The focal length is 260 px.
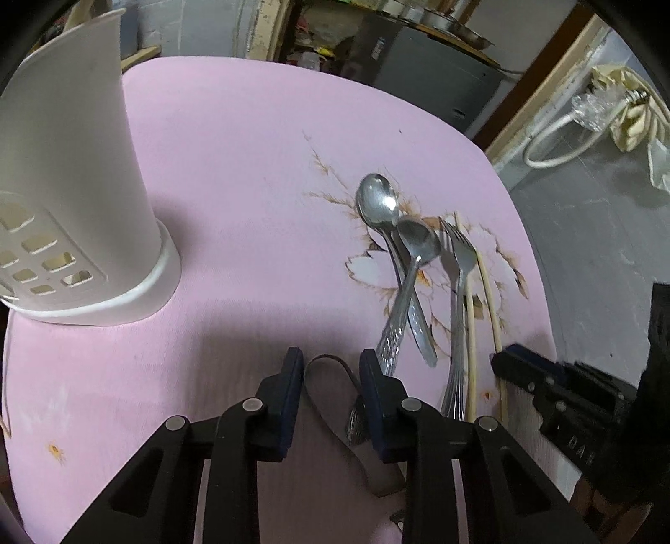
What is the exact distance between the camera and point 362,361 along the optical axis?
0.374 feet

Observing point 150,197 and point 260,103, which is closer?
point 150,197

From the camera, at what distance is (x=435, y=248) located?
17.8cm

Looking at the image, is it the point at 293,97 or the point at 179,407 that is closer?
the point at 179,407

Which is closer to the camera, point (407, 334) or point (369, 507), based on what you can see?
point (369, 507)

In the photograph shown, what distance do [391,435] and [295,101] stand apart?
0.883ft

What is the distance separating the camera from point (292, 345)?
12.5 cm

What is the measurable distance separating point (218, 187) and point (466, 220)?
0.21 meters

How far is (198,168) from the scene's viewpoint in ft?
0.49

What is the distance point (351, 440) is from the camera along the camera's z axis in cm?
11.1

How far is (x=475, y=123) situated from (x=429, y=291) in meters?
1.14

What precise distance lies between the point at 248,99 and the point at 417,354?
25.0 cm

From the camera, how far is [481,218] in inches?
8.78

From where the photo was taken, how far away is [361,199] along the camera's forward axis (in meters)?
0.17

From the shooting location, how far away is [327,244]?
0.15 m

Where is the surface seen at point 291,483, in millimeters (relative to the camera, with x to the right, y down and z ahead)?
(-19, 89, 95)

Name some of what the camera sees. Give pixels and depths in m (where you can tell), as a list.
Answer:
- white slotted utensil holder [83, 209]
- fork [460, 260]: 0.168 m
- pink floral cloth [234, 166]: 0.159 m
- white hose [556, 162]

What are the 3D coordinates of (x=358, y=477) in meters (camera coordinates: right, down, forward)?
(0.014, 0.093, 0.104)
